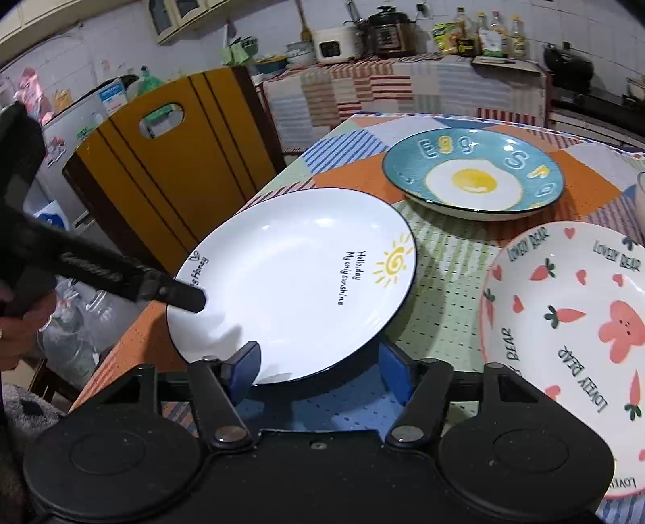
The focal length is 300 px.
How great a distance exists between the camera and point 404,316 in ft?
0.668

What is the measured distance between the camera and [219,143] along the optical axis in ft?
1.713

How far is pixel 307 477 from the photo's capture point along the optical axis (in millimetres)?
47

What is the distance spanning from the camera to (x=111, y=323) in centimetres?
103.4

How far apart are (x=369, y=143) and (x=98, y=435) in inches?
18.29

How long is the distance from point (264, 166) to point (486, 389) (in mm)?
611

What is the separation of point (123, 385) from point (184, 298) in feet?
0.371

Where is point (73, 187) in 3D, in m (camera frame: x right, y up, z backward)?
(-0.376, 0.142, -0.332)

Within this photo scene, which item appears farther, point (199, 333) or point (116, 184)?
point (116, 184)

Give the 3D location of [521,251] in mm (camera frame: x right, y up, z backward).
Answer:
(143, 20, -177)

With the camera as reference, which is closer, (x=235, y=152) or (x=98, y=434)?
(x=98, y=434)

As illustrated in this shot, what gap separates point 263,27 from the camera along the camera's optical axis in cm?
141.6

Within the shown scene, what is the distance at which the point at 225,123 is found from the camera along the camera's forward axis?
1.693 ft

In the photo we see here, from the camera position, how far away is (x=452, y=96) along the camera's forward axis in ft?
3.113

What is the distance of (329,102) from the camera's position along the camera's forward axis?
1.254 m

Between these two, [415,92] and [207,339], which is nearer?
[207,339]

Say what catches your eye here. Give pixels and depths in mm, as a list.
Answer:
- sun drawing (395, 260): 215 mm
- pink carrot plate (564, 335): 145 mm
- teal egg plate (472, 173): 294 mm

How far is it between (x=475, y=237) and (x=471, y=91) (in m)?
1.055
